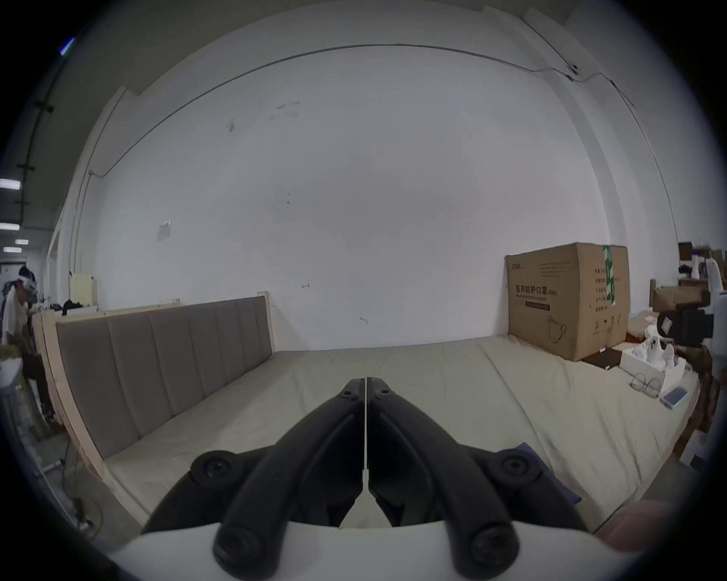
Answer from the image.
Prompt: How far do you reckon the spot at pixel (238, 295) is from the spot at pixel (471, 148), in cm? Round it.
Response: about 187 cm

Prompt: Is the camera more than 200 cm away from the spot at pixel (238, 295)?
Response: nope

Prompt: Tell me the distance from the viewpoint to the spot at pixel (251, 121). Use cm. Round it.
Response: about 124 cm

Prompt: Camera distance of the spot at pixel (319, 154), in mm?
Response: about 1214 mm

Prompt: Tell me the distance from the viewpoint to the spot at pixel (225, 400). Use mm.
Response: about 603 mm

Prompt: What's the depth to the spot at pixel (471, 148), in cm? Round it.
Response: about 114 cm

